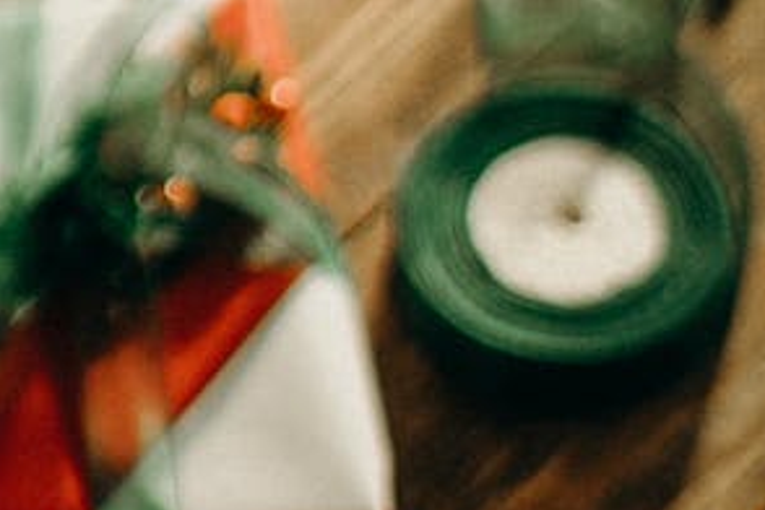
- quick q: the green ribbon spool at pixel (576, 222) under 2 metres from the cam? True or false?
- true
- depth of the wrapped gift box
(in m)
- 0.987 metres
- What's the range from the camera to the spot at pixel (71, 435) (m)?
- 0.980 metres
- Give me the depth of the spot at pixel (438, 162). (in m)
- 1.043 metres
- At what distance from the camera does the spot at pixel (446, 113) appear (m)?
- 1.056 metres
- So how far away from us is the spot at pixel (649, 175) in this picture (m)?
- 1.040 metres
